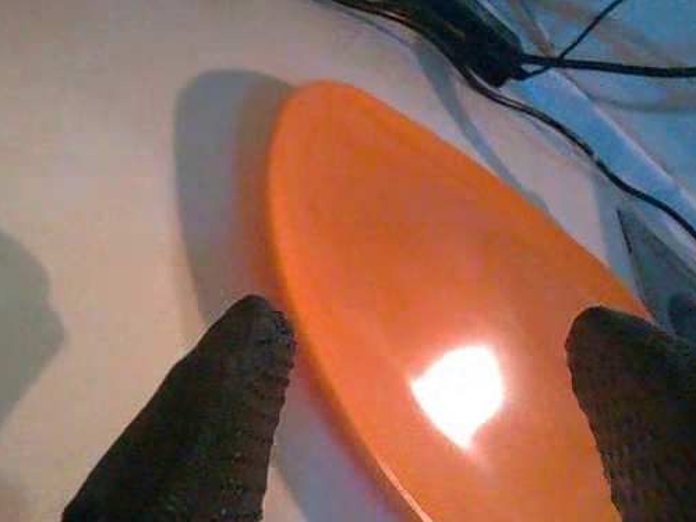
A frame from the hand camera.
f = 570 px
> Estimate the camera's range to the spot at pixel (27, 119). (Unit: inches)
6.3 inches.
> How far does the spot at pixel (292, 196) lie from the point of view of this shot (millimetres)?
177 millimetres.
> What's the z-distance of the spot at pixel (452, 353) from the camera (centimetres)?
20.0 centimetres.
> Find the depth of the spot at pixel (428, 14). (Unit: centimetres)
41.5 centimetres.
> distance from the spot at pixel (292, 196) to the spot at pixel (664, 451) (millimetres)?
131 millimetres.
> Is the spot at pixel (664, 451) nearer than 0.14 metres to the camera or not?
Yes.
